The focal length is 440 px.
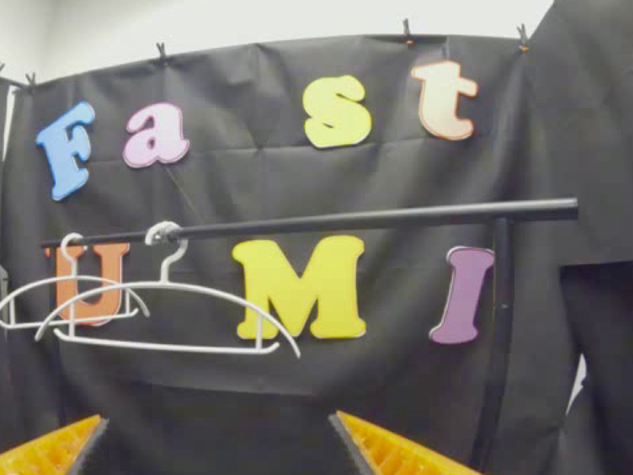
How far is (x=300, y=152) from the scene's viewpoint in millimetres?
1177

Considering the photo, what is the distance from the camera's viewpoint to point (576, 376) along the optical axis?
0.96 m

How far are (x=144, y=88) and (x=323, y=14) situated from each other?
0.78 metres

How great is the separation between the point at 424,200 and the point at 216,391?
0.79m

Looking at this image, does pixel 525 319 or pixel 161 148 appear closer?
pixel 525 319

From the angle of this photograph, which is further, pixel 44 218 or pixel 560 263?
pixel 44 218

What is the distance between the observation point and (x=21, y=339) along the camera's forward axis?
3.546ft

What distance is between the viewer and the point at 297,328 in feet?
3.50

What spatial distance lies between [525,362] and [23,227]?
5.223 ft

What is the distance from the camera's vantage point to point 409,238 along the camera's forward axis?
1.09m

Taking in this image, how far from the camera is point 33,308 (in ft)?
3.59

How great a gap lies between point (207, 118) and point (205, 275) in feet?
1.75

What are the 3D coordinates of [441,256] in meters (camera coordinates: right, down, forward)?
(0.327, 0.053, 1.074)

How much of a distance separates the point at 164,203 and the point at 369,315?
67.2 centimetres

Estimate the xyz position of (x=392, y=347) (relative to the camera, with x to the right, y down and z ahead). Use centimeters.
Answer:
(20.4, 31.3, 105.5)

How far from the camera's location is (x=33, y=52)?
1.65m

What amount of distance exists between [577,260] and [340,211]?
0.65 metres

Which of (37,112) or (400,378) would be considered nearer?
(400,378)

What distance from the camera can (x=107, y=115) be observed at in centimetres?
122.6

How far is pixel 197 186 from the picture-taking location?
46.01 inches

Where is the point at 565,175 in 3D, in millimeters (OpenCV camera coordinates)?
(687, -192, 1005)
